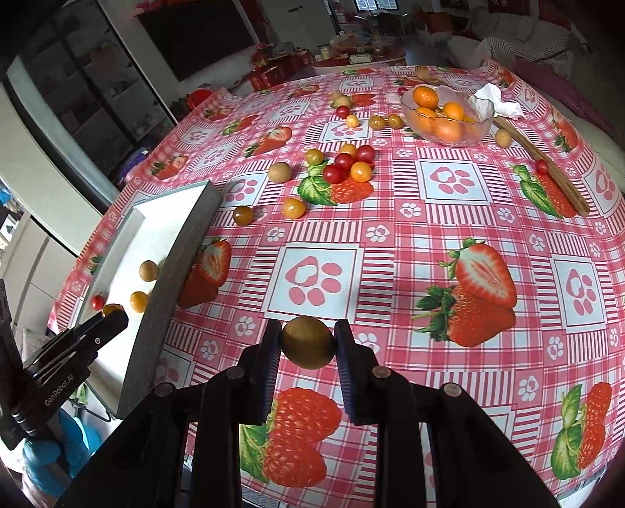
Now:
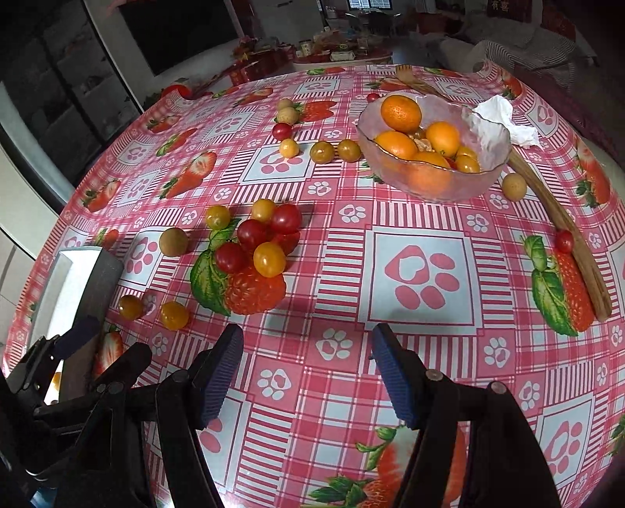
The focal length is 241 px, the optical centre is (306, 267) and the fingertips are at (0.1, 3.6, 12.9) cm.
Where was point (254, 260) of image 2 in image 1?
[350, 173]
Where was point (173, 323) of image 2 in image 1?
[294, 212]
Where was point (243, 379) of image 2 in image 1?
[355, 236]
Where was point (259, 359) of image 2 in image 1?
[365, 222]
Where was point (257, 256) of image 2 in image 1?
[353, 171]
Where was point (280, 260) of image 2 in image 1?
[369, 171]
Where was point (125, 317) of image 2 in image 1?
[234, 227]
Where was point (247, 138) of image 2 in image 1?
[313, 117]
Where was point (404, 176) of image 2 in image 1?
[434, 130]
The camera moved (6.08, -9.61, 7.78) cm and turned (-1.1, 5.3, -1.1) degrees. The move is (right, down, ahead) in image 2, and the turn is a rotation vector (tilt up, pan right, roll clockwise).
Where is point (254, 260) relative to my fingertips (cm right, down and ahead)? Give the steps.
In image 1: (350, 173)
Lens distortion: too large to triangulate
Depth by eye ≈ 15.1 cm
Right of the camera = (x - centre x) * depth / focal length = (254 - 306) * 15.1 / 241 = -3.3 cm
Down from the camera = (y - centre y) * depth / focal length = (260 - 267) * 15.1 / 241 = -0.4 cm
Offset = (right, down, depth) - fingertips = (-3.3, -0.4, 15.1) - (0.1, 3.6, 12.9) = (-3.4, -4.0, 2.2) cm
Between the fingers? no
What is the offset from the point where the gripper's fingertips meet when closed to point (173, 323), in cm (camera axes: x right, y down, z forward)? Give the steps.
In image 1: (294, 212)
Lens distortion: too large to triangulate
Depth by eye ≈ 14.2 cm
Right of the camera ≈ -9.0 cm
Down from the camera ≈ 3.8 cm
Offset = (right, down, depth) - fingertips = (-9.0, 3.8, 14.2) - (0.1, 3.6, 12.9) = (-9.1, 0.2, 1.3) cm
Between the fingers? no
